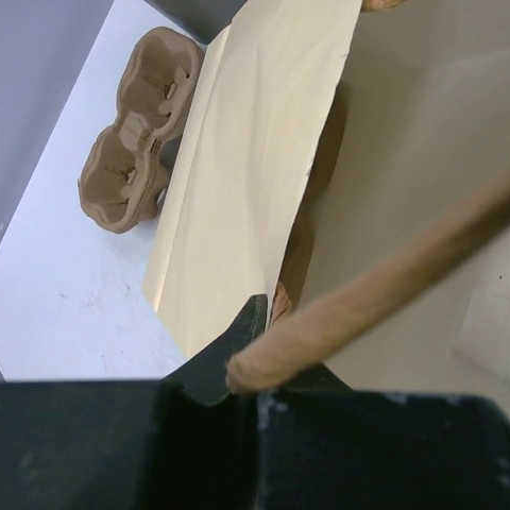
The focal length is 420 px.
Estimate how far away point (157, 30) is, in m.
0.422
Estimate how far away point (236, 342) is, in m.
0.101
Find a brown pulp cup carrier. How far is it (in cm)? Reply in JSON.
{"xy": [122, 181], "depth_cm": 49.0}
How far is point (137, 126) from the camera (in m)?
0.428
